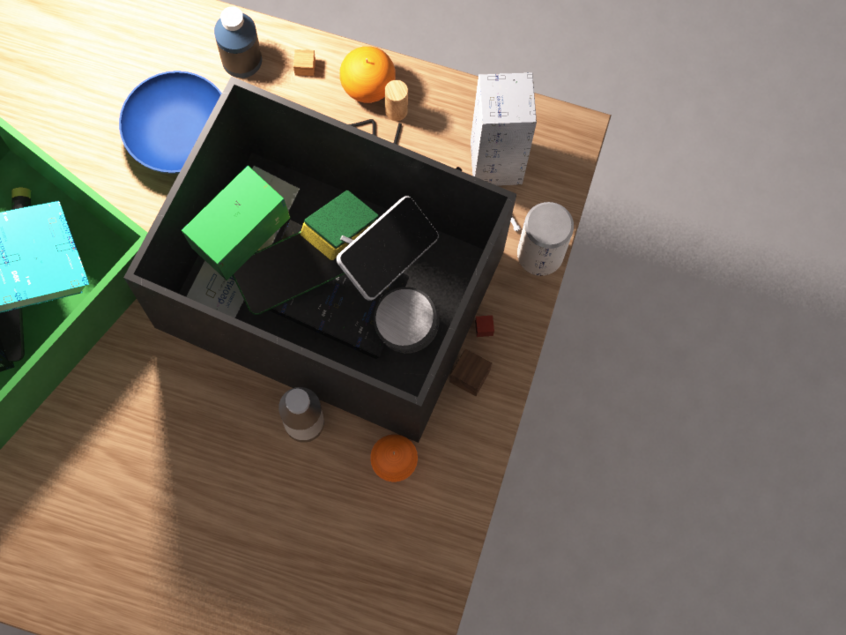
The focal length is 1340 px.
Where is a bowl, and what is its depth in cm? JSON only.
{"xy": [166, 118], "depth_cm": 194.2}
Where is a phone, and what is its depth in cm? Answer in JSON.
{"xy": [283, 273], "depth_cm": 175.6}
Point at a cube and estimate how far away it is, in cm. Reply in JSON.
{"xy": [471, 372], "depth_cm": 180.1}
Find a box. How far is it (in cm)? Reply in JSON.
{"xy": [502, 127], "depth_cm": 173.5}
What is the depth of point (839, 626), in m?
2.537
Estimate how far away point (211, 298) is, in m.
1.780
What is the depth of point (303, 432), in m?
1.751
